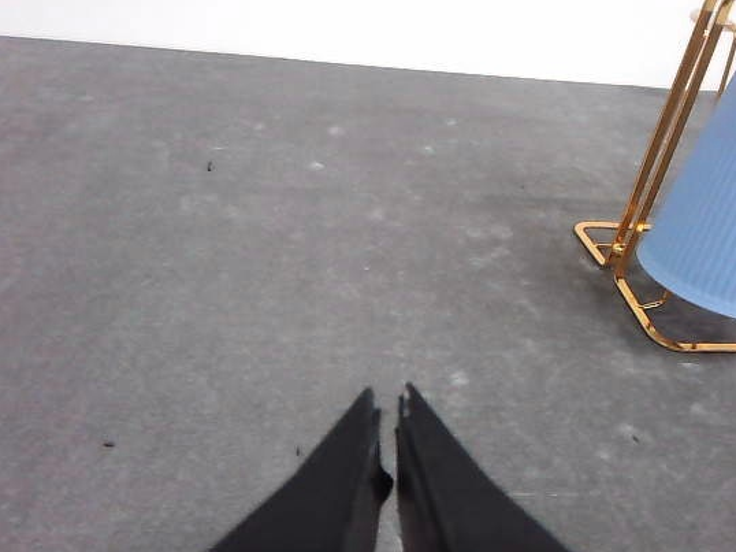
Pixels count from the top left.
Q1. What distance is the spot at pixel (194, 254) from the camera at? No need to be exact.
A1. I'd say 36 centimeters.

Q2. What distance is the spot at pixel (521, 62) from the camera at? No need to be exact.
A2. I'd say 70 centimeters.

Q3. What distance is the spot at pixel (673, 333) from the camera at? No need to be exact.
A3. I'd say 34 centimeters.

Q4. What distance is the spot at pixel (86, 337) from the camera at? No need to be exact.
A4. I'd say 29 centimeters.

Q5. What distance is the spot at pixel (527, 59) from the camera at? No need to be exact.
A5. I'd say 70 centimeters.

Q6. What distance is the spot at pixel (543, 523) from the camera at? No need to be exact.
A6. I'd say 23 centimeters.

